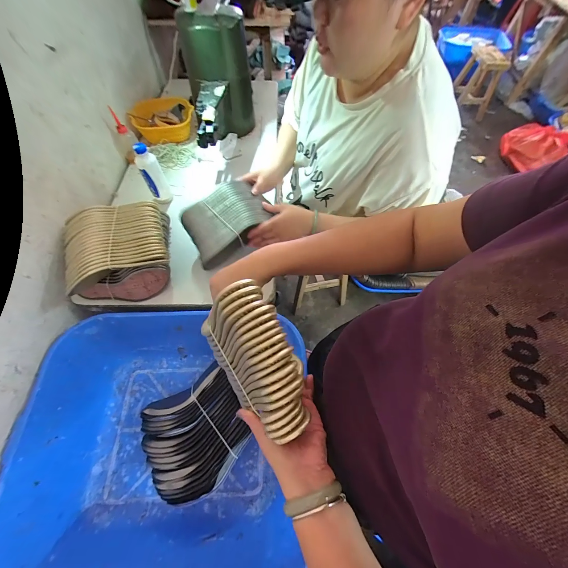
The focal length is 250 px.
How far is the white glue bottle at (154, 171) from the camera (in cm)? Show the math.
Endpoints: (136, 143), (166, 201)
Physical size: about 19.3 cm
Size in the image = sqrt((166 - 136)^2 + (201 - 143)^2) = 65 px
Depth = focal length * physical size / size in the image = 250 * 19.3 / 65 = 74.2 cm
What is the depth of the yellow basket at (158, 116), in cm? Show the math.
Endpoints: (127, 115), (192, 115)
Physical size: about 24.6 cm
Size in the image = 192 - 127 = 65 px
Depth = focal length * physical size / size in the image = 250 * 24.6 / 65 = 94.6 cm
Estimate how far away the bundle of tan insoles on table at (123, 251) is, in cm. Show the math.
Endpoints: (64, 252), (169, 252)
Physical size: about 26.3 cm
Size in the image = 169 - 64 = 105 px
Depth = focal length * physical size / size in the image = 250 * 26.3 / 105 = 62.6 cm
